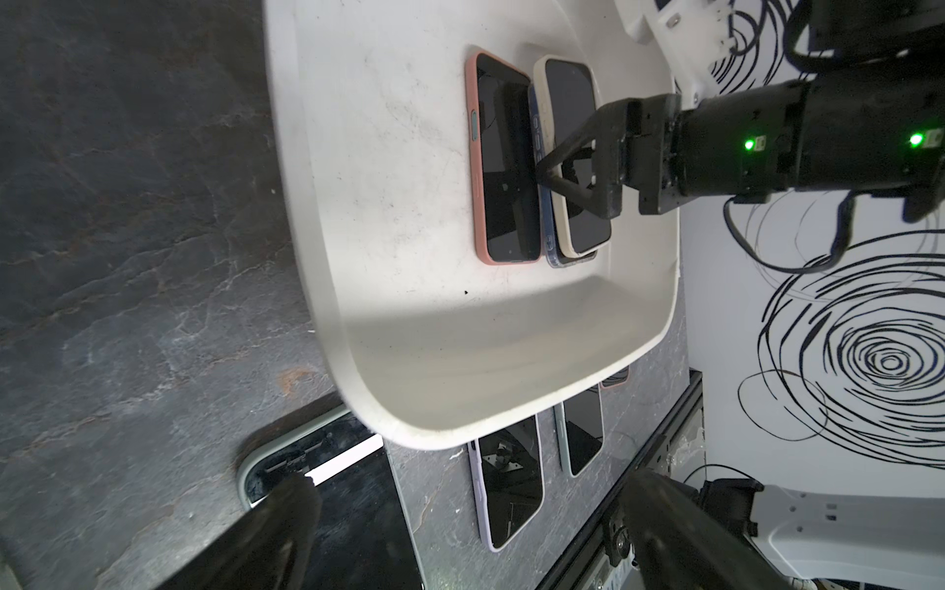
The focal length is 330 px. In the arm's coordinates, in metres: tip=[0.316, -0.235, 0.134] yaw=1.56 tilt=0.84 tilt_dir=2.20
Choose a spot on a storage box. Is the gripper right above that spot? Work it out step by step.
Storage box: at (389, 229)
Going straight down, the gripper lands at: (392, 436)
Gap right in the picture ≈ 0.040 m
Gap up in the picture ≈ 0.090 m
Picture right, in the arm's axes = (cos(yaw), sin(yaw)) = (cos(1.56), sin(1.56)) = (0.011, 1.000)
Picture up, in the arm's axes = (-sin(yaw), cos(yaw)) = (-1.000, 0.011)
Move = gap right × picture right + gap up × picture up = 0.040 × (0.011, 1.000) + 0.090 × (-1.000, 0.011) = (-0.090, 0.041) m
Goal = tip + move = (0.316, -0.235) + (-0.090, 0.041) = (0.226, -0.194) m
Distance to move = √((-0.090)² + 0.041²) = 0.099 m
Lined up (within 0.02 m)? 0.099 ≥ 0.02, so no
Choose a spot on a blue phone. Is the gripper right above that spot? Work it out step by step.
Blue phone: at (548, 235)
Going straight down, the gripper lands at: (392, 436)
Gap right in the picture ≈ 0.189 m
Gap up in the picture ≈ 0.101 m
Picture right, in the arm's axes = (cos(yaw), sin(yaw)) = (cos(1.56), sin(1.56)) = (0.011, 1.000)
Picture up, in the arm's axes = (-sin(yaw), cos(yaw)) = (-1.000, 0.011)
Move = gap right × picture right + gap up × picture up = 0.189 × (0.011, 1.000) + 0.101 × (-1.000, 0.011) = (-0.099, 0.190) m
Goal = tip + move = (0.316, -0.235) + (-0.099, 0.190) = (0.217, -0.045) m
Distance to move = √((-0.099)² + 0.190²) = 0.214 m
Lined up (within 0.02 m)? 0.214 ≥ 0.02, so no
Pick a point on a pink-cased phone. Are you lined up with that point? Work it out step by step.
Pink-cased phone: at (503, 169)
Going straight down, the gripper lands at: (392, 436)
Gap right in the picture ≈ 0.133 m
Gap up in the picture ≈ 0.145 m
Picture right, in the arm's axes = (cos(yaw), sin(yaw)) = (cos(1.56), sin(1.56)) = (0.011, 1.000)
Picture up, in the arm's axes = (-sin(yaw), cos(yaw)) = (-1.000, 0.011)
Move = gap right × picture right + gap up × picture up = 0.133 × (0.011, 1.000) + 0.145 × (-1.000, 0.011) = (-0.144, 0.135) m
Goal = tip + move = (0.316, -0.235) + (-0.144, 0.135) = (0.172, -0.100) m
Distance to move = √((-0.144)² + 0.135²) = 0.197 m
Lined up (within 0.02 m)? 0.197 ≥ 0.02, so no
